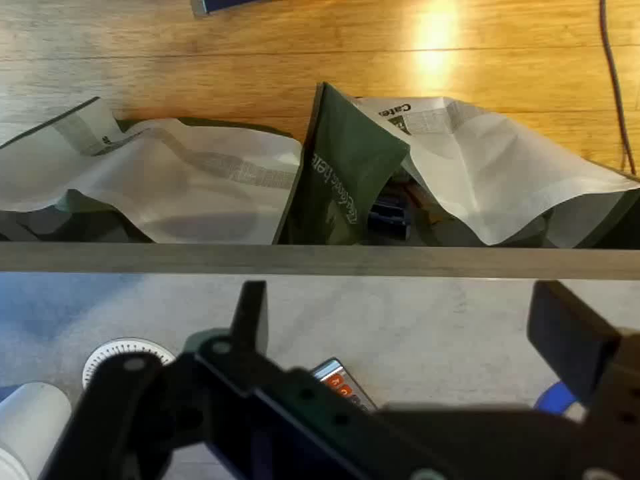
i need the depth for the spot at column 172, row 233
734 millimetres.
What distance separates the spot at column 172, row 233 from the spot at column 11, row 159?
287 millimetres.
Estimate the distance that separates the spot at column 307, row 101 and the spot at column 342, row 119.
236 millimetres.
